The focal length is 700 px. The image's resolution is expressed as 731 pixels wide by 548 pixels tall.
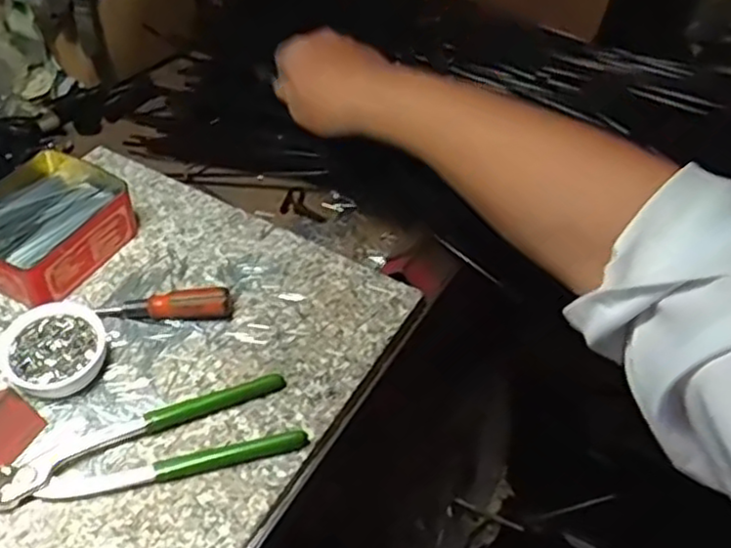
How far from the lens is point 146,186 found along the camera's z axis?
628 mm

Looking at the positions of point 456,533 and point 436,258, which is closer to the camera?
point 436,258

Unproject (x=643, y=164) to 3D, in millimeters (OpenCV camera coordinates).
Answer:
(135, -54, 373)

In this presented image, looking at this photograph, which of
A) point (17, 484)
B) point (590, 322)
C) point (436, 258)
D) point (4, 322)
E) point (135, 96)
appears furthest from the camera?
point (135, 96)

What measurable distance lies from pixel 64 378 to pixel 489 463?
2.120 ft

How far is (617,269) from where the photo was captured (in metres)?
0.346

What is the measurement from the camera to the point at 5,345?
1.536 feet

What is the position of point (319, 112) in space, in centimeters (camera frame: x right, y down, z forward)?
(-3.5, -11.4, 50.2)

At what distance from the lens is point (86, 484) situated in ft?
1.376

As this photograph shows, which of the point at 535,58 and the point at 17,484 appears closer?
the point at 17,484

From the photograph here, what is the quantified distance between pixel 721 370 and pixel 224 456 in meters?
0.279

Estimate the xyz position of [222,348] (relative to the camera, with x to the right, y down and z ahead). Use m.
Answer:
(-0.107, 0.055, 0.508)

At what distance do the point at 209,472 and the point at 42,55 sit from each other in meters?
0.551

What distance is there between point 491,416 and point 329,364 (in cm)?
47.9

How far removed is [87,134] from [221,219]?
23.6 centimetres

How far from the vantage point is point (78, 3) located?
0.675 m

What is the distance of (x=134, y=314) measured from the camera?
20.21 inches

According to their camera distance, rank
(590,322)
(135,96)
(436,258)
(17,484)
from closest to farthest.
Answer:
(590,322), (17,484), (436,258), (135,96)

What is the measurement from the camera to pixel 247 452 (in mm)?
443

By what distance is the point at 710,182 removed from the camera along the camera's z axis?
35.4 centimetres

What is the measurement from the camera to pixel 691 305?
328mm

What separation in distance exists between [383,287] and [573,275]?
181mm

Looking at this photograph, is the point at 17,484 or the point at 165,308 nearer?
the point at 17,484
